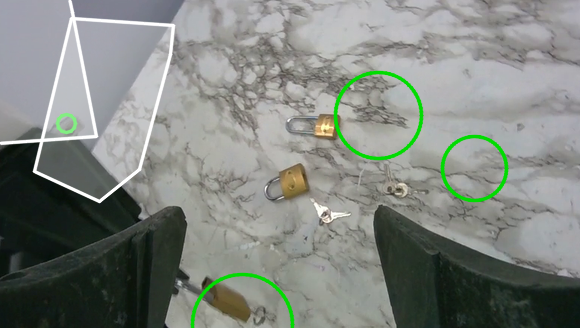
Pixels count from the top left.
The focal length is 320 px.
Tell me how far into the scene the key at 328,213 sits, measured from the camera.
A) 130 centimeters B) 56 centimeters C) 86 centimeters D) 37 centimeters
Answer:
D
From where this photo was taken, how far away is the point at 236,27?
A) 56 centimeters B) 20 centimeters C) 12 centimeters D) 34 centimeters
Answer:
A
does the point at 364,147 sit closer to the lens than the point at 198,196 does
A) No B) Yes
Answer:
B
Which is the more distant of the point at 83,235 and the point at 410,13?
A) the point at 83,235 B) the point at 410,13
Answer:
B
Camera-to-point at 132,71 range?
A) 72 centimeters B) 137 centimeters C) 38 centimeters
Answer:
A
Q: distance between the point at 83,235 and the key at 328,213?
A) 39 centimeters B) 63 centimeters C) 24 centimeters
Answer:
C
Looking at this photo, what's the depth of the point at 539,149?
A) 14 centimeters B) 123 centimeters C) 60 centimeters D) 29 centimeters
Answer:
D
